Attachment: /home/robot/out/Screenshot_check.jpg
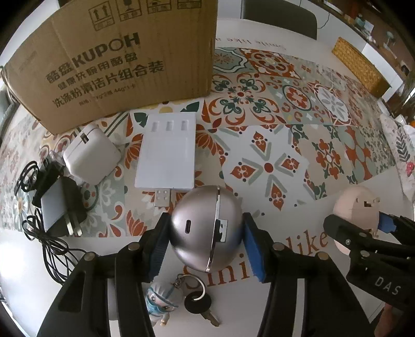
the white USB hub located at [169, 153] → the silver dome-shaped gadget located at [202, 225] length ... 0.07 m
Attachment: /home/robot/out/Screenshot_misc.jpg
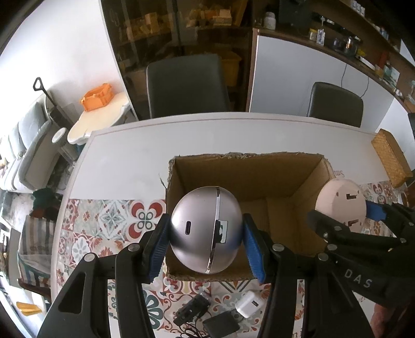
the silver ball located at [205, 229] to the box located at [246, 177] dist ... 0.16 m
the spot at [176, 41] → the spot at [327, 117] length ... 0.93 m
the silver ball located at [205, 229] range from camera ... 0.09 m
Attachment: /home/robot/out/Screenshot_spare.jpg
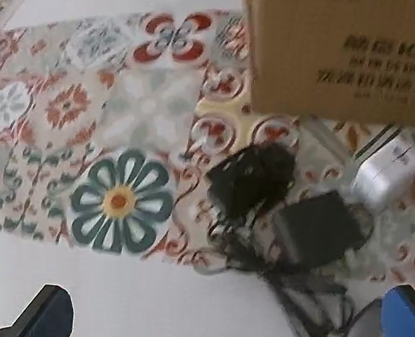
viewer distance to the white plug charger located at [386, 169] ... 0.23 m
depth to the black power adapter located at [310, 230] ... 0.23 m
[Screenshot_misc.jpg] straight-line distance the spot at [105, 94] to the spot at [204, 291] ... 1.50 m
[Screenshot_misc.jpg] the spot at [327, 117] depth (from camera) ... 0.48 m
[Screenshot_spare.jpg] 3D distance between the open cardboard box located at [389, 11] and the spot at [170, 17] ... 0.28 m
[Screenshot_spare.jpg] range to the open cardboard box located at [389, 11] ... 0.20 m
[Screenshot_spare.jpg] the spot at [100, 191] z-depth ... 0.30 m
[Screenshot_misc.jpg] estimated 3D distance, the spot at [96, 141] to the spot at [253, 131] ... 0.54 m
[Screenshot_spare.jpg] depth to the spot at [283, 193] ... 0.28 m
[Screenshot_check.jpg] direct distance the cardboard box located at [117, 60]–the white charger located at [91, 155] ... 0.08 m
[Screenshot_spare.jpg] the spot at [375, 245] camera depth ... 0.25 m
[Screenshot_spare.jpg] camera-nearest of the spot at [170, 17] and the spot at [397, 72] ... the spot at [397, 72]
